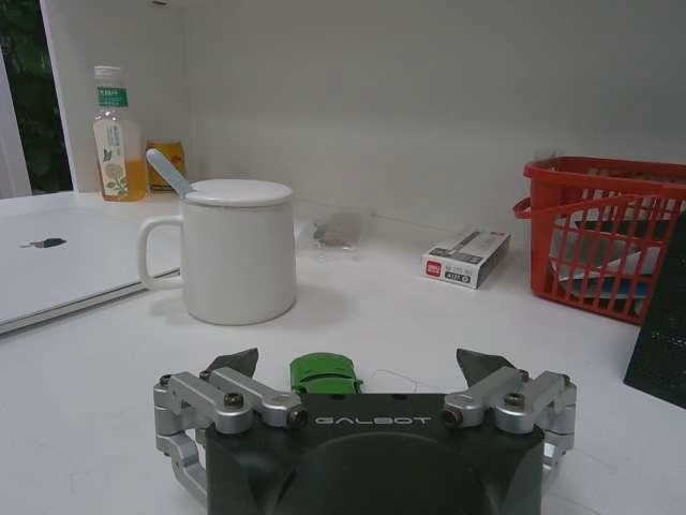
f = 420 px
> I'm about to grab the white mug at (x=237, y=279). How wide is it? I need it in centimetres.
The width of the white mug at (x=237, y=279) is 11.3 centimetres.
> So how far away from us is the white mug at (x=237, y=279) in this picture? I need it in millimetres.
The white mug at (x=237, y=279) lies at roughly 304 millimetres from the camera.
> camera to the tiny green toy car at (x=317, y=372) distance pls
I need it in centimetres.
The tiny green toy car at (x=317, y=372) appears at a camera distance of 22.1 centimetres.
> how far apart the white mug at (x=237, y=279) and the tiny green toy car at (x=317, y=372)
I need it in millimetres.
Measured point to point, the white mug at (x=237, y=279) and the tiny green toy car at (x=317, y=372) are 113 millimetres apart.
